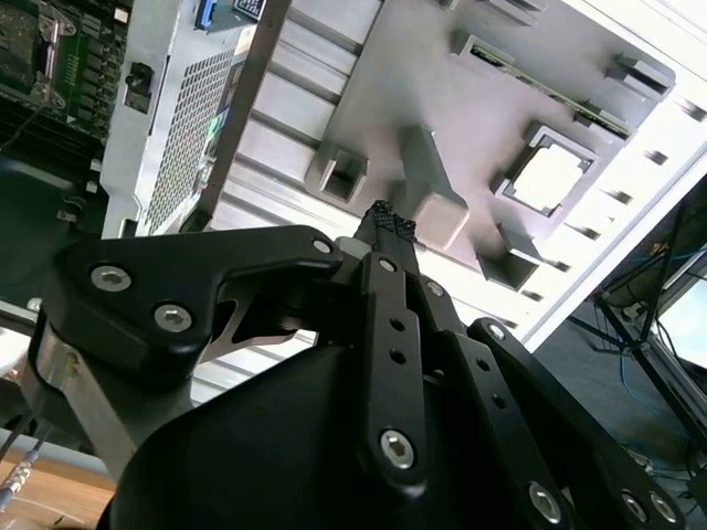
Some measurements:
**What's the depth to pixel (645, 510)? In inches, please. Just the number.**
3.0

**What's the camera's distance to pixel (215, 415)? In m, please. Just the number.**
0.063

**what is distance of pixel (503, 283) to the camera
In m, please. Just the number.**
0.375

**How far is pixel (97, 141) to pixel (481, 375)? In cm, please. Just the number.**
36.2

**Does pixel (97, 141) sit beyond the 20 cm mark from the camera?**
Yep

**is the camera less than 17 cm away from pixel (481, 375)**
Yep

